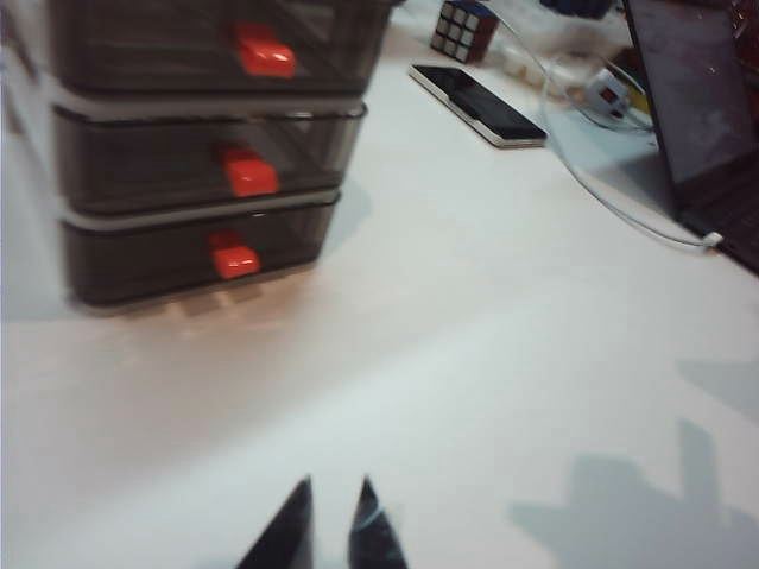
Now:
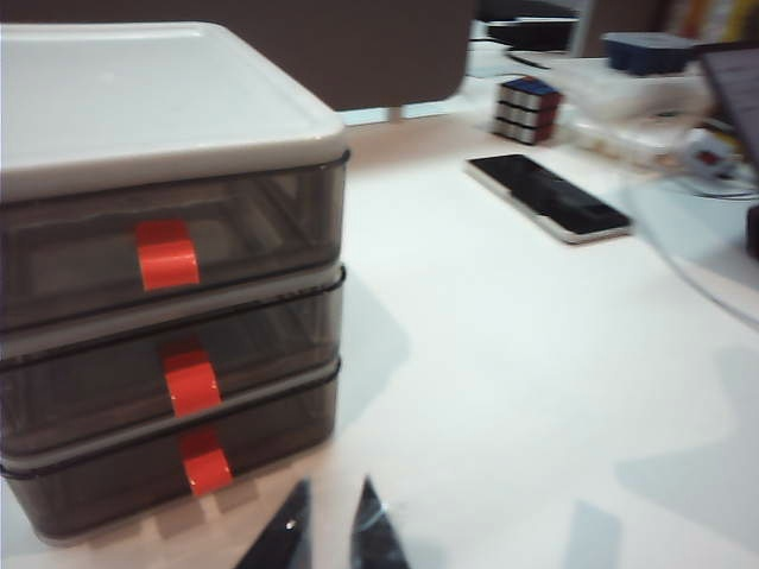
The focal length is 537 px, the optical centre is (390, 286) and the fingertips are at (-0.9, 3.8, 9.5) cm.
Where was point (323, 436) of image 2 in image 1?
[312, 258]
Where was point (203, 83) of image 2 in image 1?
out of view
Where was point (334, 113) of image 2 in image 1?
out of view
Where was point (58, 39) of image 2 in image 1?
out of view
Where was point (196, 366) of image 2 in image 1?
[254, 160]
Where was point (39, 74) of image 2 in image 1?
out of view
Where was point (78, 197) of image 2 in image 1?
out of view
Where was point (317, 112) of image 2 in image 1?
out of view
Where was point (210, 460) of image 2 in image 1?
[240, 252]
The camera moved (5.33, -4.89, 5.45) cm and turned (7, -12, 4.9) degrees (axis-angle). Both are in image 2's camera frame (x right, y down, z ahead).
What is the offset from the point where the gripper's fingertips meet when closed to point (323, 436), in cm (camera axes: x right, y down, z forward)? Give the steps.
Same point in image 1: (312, 258)
Lens distortion: small
Corrected for the turn = (312, 258) rotated by (-7, 12, -4.9) degrees = (426, 326)
Parallax in y = 326 - 436 = -110 px
Pixels from centre = 326 - 286 = 40 px
Depth = (focal length * move down - pixels from centre * move ahead) / parallax = (537 * (-4.89) - 40 * 5.45) / (-110) = (-2625.93 - 218) / (-110) = -2843.93 / (-110) = 25.9 cm
Right of the camera = (x - centre x) * depth / focal length = (323 - 390) * 25.9 / 537 = -3.2 cm
Down from the camera = (y - centre y) * depth / focal length = (436 - 286) * 25.9 / 537 = 7.2 cm
Offset = (right, down, depth) - fingertips = (-3.2, 7.2, 25.9) - (-0.9, 3.8, 9.5) = (-2.3, 3.4, 16.4) cm
If I closed now, would that point be between the fingertips? no
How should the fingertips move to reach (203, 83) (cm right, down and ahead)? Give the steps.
Same point in image 1: out of view, so can't triangulate
Depth by eye: about 20.7 cm
Right of the camera = (x - centre x) * depth / focal length = (203 - 390) * 20.7 / 537 = -7.2 cm
Down from the camera = (y - centre y) * depth / focal length = (83 - 286) * 20.7 / 537 = -7.8 cm
Offset = (right, down, depth) - fingertips = (-7.2, -7.8, 20.7) - (-0.9, 3.8, 9.5) = (-6.3, -11.6, 11.2) cm
If I closed now, would that point be between the fingertips? no
